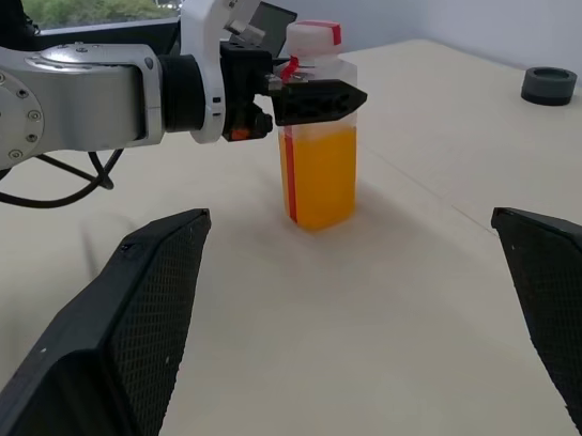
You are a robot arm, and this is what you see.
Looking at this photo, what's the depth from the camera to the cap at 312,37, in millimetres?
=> 290 mm
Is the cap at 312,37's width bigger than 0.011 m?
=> yes
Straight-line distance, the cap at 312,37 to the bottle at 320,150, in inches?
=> 3.4 in
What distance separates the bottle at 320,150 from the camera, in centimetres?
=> 33.5 cm
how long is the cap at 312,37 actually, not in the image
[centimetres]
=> 3.9 cm
